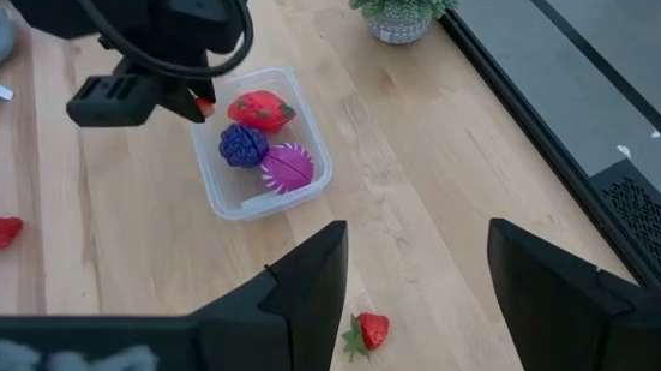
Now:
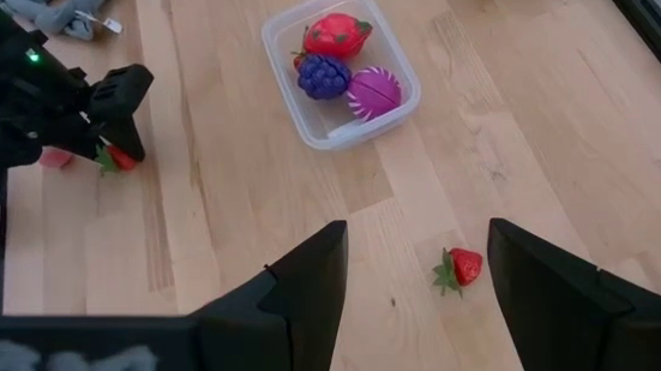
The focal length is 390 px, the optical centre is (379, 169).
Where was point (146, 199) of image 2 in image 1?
[24, 282]
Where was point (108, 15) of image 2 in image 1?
out of view
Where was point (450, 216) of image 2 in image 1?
[358, 282]
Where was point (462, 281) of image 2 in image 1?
[370, 345]
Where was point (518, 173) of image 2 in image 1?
[419, 238]
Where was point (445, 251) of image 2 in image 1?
[353, 317]
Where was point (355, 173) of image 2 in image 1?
[266, 244]
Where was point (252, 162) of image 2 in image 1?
[156, 236]
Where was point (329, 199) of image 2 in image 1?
[239, 272]
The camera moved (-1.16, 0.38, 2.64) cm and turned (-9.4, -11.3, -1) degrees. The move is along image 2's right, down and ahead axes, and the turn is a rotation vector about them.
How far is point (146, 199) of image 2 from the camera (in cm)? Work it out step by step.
Match in image 1: (24, 282)
Lens distortion: small
With the camera's turn undone = (24, 282) rotated by (9.4, 11.3, 1) degrees = (151, 200)
Parallax in x = 151 - 146 = 5 px, too small to triangulate
Estimated depth: about 41.8 cm
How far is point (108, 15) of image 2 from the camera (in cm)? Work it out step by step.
Match in image 1: out of view, so can't triangulate
Estimated depth: about 52.6 cm
